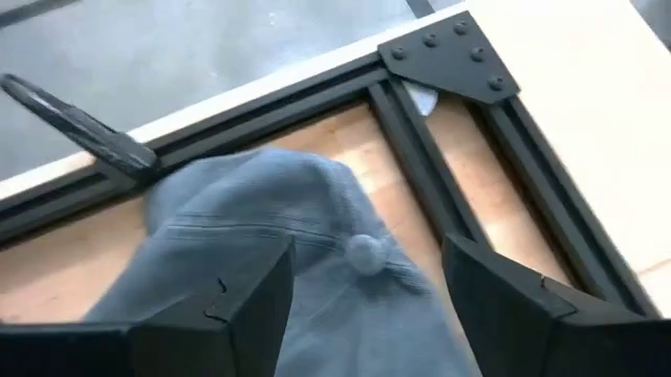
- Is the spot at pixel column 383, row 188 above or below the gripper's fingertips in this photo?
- above
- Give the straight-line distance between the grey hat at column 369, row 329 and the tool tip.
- 6.3 cm
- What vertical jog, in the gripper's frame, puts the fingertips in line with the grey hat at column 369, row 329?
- down: 5.8 cm
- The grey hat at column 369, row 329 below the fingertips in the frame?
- yes
